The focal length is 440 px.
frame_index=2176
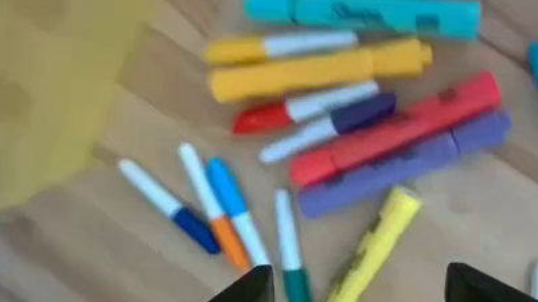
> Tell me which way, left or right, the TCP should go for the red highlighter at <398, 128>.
Right.
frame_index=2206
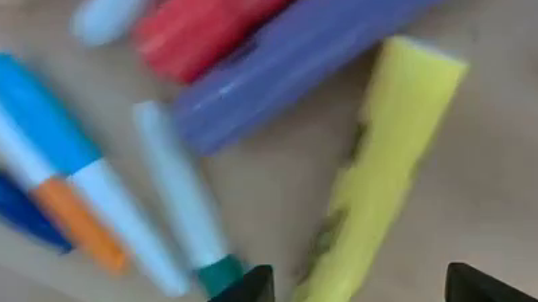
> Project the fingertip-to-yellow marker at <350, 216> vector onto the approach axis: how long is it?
About 0.6 cm.
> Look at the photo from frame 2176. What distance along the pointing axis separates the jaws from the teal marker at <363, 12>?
About 14.4 cm.
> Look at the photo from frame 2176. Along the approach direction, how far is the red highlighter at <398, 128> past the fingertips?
About 13.5 cm.
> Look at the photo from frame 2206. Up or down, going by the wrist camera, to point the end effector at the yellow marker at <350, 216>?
Up.
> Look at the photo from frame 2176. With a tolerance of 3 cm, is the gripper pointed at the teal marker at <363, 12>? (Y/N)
N.
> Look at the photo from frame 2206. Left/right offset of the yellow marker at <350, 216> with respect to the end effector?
Left by 0.5 cm.
